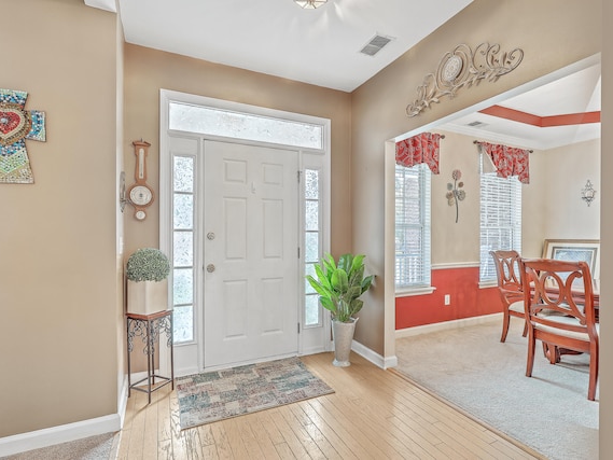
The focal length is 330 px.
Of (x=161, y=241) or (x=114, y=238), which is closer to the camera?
(x=114, y=238)

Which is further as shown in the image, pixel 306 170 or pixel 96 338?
pixel 306 170

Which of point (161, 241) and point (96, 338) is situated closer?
point (96, 338)

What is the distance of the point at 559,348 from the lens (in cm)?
334

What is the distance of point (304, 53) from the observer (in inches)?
112

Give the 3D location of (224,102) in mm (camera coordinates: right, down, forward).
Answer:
(-756, -1171, 3024)

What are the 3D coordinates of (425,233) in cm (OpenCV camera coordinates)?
(149, 4, 418)

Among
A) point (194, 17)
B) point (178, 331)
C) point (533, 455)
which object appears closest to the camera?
point (533, 455)

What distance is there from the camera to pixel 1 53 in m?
1.91

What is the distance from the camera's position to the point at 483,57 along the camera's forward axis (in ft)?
7.12

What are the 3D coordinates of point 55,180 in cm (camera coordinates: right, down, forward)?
(-155, -31, 201)

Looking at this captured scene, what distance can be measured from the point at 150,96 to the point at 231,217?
122 cm

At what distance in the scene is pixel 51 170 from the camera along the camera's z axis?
2.01 meters

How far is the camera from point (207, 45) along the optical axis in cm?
274

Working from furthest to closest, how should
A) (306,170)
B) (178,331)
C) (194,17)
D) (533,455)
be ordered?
(306,170) → (178,331) → (194,17) → (533,455)

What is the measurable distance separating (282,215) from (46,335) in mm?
2041

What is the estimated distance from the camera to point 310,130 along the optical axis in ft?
11.4

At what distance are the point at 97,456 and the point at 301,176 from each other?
2652 mm

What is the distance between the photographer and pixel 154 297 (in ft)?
8.03

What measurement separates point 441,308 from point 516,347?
881 millimetres

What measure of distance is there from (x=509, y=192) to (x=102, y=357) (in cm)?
536

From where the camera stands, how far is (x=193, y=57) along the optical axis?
9.59 feet

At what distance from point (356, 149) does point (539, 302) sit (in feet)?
7.30
